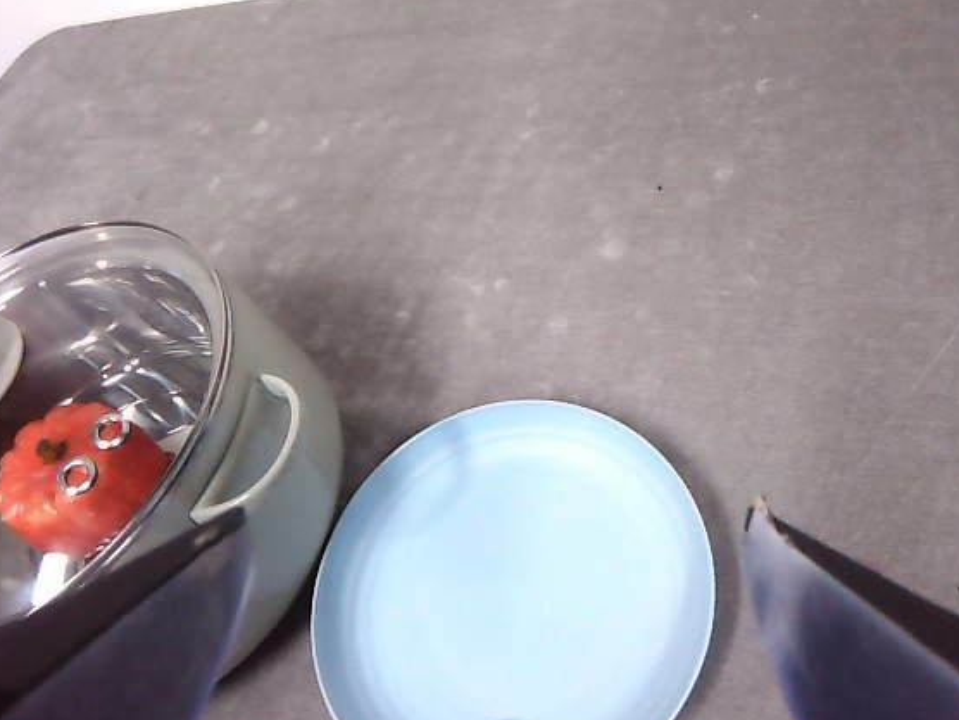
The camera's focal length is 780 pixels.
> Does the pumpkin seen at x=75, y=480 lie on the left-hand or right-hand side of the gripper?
left
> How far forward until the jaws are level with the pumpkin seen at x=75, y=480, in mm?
222 mm
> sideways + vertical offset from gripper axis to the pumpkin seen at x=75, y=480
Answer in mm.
206 mm left; 112 mm down
